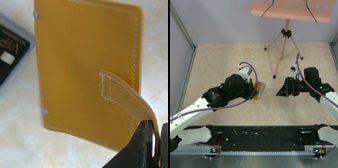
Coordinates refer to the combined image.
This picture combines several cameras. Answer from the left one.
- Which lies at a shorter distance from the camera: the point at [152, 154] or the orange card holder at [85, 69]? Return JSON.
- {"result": "point at [152, 154]"}
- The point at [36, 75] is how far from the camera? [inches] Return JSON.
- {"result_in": 14.0}
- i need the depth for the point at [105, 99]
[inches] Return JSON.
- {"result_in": 7.3}
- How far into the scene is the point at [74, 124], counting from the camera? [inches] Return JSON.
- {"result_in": 8.0}
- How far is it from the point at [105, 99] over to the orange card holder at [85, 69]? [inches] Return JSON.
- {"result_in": 0.9}
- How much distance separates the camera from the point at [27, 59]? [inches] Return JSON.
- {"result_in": 14.0}
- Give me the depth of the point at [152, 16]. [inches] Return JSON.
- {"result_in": 15.4}
